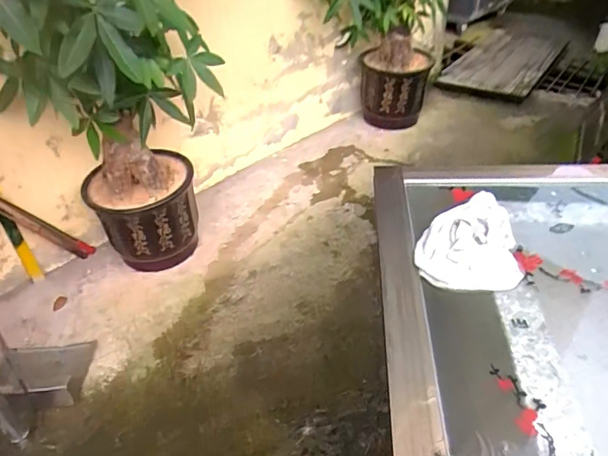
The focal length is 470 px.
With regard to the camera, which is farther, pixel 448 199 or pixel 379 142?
pixel 379 142

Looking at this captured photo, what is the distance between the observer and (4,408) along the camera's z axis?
1132 mm

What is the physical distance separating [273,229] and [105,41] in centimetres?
95.0

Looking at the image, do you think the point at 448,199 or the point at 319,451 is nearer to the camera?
the point at 448,199

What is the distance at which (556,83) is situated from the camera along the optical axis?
7.322ft

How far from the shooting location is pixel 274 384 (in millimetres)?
1346

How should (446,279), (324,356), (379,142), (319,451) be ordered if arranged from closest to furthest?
(446,279)
(319,451)
(324,356)
(379,142)

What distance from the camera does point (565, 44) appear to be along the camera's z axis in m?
2.464

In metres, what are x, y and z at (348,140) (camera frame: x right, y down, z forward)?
(0.199, -0.386, 2.100)

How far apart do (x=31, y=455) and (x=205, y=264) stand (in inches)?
28.89

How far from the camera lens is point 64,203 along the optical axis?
61.72 inches

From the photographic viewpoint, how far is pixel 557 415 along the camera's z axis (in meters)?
0.490

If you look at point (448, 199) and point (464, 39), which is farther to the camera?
point (464, 39)

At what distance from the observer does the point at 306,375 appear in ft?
4.453

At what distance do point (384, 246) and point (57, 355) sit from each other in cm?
114.8

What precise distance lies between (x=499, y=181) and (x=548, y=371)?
352 millimetres

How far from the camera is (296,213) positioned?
6.077 feet

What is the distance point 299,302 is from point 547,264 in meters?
0.992

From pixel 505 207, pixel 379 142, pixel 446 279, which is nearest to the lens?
pixel 446 279

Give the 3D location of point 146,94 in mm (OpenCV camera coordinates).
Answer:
(-393, -332, 1182)

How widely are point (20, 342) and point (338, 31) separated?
1.572 meters

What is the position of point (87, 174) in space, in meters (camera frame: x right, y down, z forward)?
(-0.680, -0.167, 1.487)

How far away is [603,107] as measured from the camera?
182.5 centimetres
